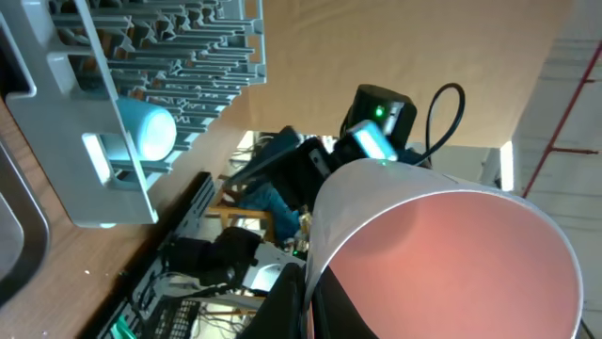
> Camera-to-light blue cup @ column 142, row 129 range?
Options: 11.5 inches | 23.9 inches | 102.7 inches | 49.5 inches
11.5 inches
> Along the viewing direction, how far away is point column 29, row 292?
Options: 11.9 inches | 7.7 inches | 5.0 inches
11.9 inches
> Who's closer to the camera, point column 266, row 232 or point column 397, row 35?
Options: point column 266, row 232 | point column 397, row 35
point column 397, row 35
> Which of point column 362, row 304 and point column 71, row 211 is at the front, depth-wise?
Options: point column 362, row 304 | point column 71, row 211
point column 362, row 304
> depth of point column 481, row 132
Options: 35.2 inches | 17.0 inches
35.2 inches
